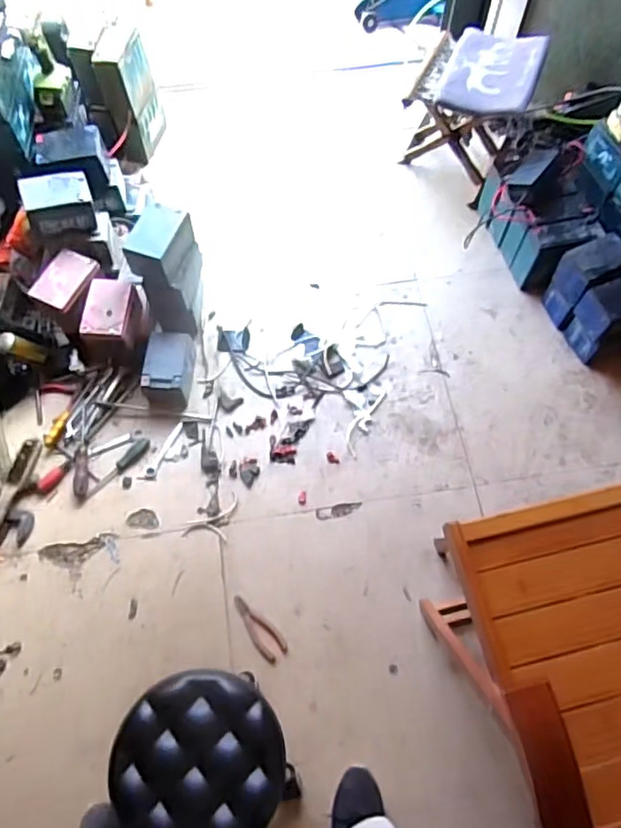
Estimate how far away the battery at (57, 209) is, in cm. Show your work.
Opposite edges: (21, 204), (94, 204)
True span: about 17.3 cm
Apparent span = 94 - 21 = 73 px
Focal length: about 600 px
Depth = focal length * true span / apparent span = 600 * 17.3 / 73 = 142.2 cm
